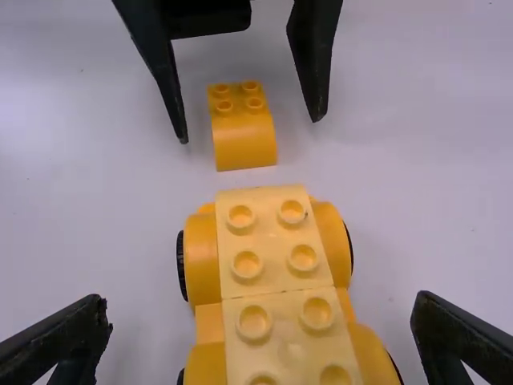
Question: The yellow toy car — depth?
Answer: 90 mm

